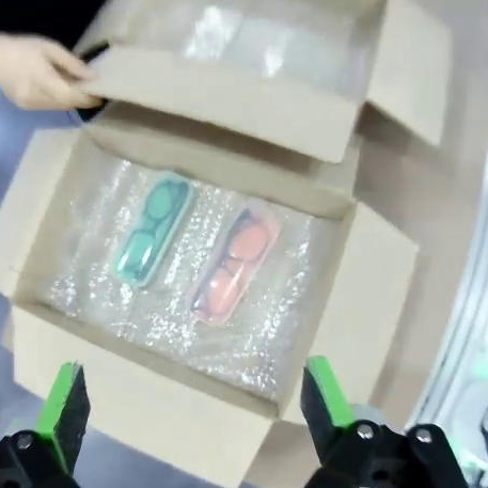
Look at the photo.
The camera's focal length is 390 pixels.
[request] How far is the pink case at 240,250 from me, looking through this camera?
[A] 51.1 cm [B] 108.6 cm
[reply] A
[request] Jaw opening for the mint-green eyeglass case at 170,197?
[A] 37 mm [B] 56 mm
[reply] B
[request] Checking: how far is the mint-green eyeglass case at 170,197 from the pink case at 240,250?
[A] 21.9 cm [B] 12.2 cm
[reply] B
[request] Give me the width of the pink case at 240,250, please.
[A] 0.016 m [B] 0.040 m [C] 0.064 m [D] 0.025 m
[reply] C
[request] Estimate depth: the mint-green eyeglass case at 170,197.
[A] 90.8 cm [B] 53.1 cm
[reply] B
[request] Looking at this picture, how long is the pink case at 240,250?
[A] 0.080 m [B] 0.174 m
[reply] B
